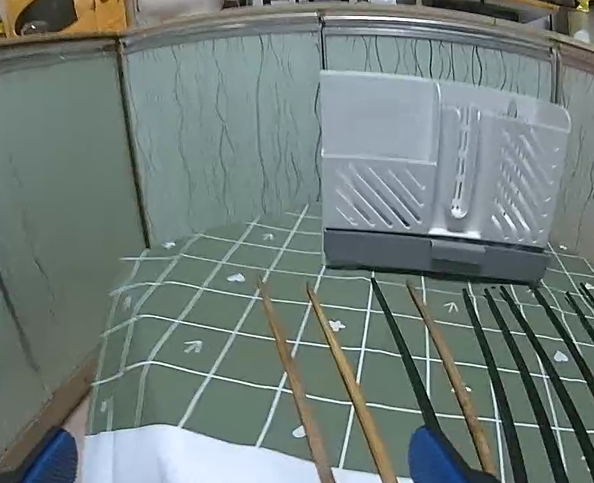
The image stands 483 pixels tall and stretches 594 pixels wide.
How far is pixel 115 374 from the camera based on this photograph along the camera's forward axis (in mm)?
280

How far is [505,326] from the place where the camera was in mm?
303

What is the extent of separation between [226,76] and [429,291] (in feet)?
2.052

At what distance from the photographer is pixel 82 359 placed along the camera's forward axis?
2.520 feet

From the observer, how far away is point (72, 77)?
2.233ft

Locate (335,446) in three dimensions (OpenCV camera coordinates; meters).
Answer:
(0.024, 0.113, 0.207)

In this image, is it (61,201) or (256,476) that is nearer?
(256,476)

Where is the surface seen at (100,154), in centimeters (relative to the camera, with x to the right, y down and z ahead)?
(-41.2, -20.4, 79.8)

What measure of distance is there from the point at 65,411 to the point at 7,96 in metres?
0.645

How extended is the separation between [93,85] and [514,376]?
871 mm

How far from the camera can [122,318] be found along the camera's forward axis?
333 millimetres

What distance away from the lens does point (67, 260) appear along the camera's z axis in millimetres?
718

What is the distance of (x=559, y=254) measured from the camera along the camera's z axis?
1.501 ft

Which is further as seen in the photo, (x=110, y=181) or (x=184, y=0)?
(x=110, y=181)

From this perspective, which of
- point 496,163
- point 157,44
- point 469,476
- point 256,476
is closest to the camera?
point 469,476

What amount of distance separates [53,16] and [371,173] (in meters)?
1.136

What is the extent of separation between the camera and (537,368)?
26.2 cm
